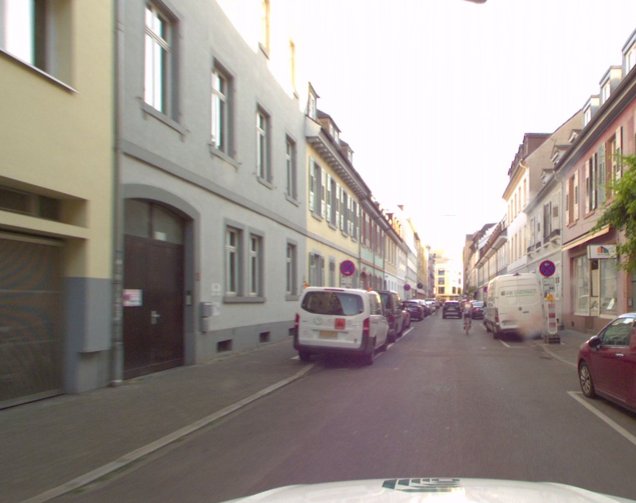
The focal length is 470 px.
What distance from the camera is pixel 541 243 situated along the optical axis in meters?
27.9

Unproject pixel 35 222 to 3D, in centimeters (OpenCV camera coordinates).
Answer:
(-362, -32, 727)

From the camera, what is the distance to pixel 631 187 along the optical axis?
7.97 meters

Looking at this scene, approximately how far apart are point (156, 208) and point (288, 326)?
24.8ft

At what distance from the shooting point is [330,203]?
24.4m

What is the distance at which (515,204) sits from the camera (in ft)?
132

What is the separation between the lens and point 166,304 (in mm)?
10748

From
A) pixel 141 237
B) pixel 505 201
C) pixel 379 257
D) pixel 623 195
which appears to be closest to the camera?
pixel 623 195

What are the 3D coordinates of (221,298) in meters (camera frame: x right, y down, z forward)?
(-2.27, 1.19, 12.52)

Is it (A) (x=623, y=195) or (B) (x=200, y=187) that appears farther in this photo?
(B) (x=200, y=187)

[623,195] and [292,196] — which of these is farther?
[292,196]

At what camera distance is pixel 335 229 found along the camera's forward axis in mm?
24268

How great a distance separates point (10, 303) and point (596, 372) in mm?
8321

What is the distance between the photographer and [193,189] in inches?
455

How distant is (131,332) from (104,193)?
104 inches

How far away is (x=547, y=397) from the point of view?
7.00m

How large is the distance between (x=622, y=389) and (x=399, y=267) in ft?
161

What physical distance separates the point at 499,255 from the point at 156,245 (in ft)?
156

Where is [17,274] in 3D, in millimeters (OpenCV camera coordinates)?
(-3926, 360, 7383)

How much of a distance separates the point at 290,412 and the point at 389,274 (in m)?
39.0

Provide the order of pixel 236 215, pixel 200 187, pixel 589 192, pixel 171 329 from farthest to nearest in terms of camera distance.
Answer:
pixel 589 192 → pixel 236 215 → pixel 200 187 → pixel 171 329

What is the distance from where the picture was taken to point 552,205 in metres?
23.9

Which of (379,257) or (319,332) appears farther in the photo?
(379,257)
